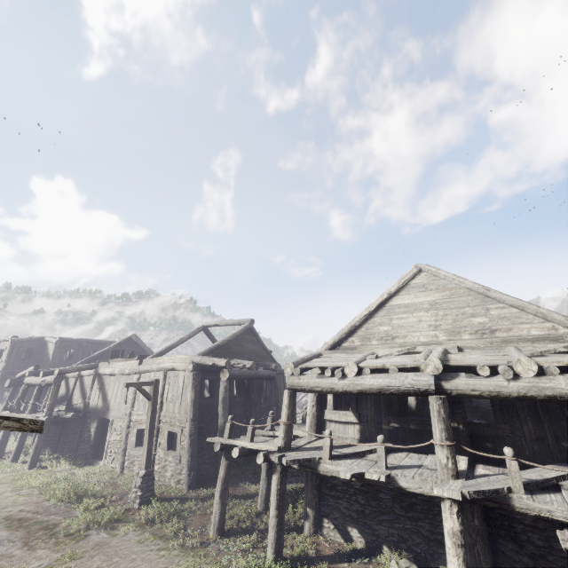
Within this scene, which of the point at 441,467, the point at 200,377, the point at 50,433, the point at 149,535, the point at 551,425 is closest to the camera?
the point at 441,467

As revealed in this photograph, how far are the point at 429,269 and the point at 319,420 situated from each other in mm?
6885

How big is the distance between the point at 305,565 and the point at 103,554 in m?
5.80

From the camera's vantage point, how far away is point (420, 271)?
34.4ft

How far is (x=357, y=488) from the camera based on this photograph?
9.22 m

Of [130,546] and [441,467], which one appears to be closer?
[441,467]

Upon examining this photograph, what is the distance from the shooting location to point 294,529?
31.9 ft

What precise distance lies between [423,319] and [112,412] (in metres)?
18.0

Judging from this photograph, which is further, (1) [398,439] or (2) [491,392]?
(1) [398,439]

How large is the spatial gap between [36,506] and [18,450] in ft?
29.4

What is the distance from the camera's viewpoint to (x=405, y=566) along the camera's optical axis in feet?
24.9

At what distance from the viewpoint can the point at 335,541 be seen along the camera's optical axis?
9125 millimetres

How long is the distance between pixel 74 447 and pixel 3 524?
8779 mm

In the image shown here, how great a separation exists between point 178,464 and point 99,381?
30.7ft

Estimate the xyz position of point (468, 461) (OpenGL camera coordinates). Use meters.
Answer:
(4.82, -4.66, -7.44)

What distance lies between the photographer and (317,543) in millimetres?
9039

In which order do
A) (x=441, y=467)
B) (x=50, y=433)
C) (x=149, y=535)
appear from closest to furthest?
(x=441, y=467) → (x=149, y=535) → (x=50, y=433)

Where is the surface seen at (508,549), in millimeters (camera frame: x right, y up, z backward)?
(5619, -6665, -7121)

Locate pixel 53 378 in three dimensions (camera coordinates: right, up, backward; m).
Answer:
(-14.18, -5.82, -17.48)

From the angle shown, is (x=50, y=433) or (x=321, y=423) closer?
(x=321, y=423)

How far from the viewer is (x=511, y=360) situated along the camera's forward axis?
22.1 ft

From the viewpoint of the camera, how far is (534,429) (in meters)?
7.56

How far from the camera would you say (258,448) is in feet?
29.8
